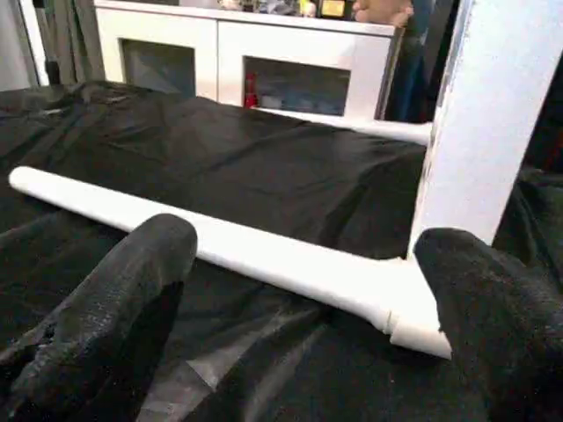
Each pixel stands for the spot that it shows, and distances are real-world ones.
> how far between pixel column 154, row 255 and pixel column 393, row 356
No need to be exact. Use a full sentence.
The Euclidean distance from pixel column 154, row 255 to pixel column 393, row 356 measures 16 cm.
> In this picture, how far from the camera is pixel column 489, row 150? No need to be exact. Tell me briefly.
The depth of pixel column 489, row 150 is 19 cm.
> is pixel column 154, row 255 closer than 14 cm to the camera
yep
